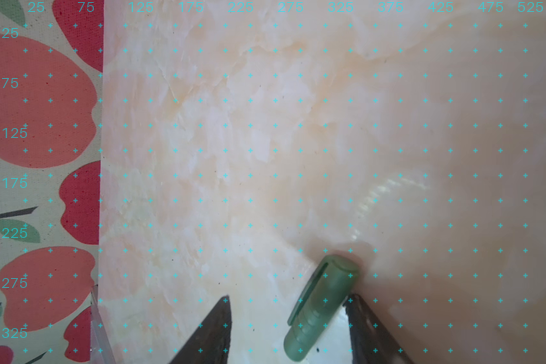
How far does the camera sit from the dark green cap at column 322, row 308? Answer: 9.9cm
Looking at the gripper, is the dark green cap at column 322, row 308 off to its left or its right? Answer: Right
